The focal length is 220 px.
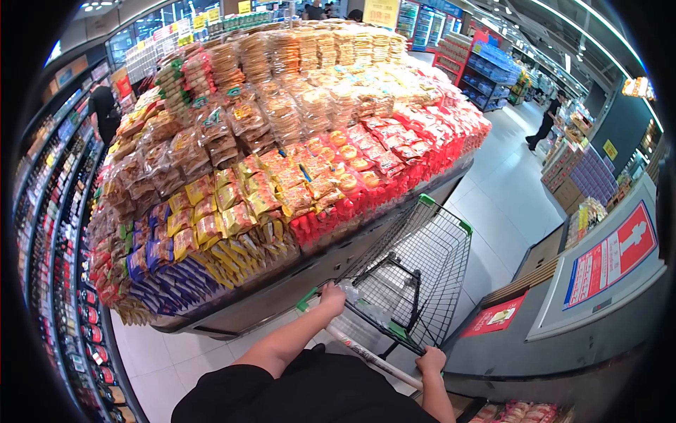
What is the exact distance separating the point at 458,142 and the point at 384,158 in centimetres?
50.0

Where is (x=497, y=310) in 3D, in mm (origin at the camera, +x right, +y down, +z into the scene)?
(1066, 694, 1088)

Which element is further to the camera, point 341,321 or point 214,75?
point 341,321

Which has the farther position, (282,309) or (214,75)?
(282,309)

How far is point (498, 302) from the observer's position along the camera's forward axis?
3.995 ft

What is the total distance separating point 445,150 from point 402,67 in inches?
19.38

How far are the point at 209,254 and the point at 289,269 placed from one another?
414 millimetres

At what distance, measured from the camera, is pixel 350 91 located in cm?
66.4

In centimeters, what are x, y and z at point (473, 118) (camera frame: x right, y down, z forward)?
(77.8, -54.8, 104.1)

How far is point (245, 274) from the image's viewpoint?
2.126ft

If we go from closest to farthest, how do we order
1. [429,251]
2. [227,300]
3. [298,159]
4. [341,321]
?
[298,159] < [227,300] < [429,251] < [341,321]

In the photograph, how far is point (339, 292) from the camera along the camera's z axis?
2.073ft

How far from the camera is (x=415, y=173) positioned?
2.739 ft

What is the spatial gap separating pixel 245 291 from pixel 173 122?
71.0 cm

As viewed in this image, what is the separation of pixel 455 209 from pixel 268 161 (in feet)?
6.493

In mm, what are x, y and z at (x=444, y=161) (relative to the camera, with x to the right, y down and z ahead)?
(499, -235, 964)

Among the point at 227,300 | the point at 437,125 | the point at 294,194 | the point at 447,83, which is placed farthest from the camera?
the point at 447,83

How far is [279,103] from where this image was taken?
1.933 ft

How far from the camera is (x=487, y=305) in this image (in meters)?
1.315

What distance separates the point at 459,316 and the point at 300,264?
1.296m

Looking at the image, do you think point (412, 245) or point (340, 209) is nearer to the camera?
point (340, 209)

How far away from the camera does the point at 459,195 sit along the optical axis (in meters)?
2.176

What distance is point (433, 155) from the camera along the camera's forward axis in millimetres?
820
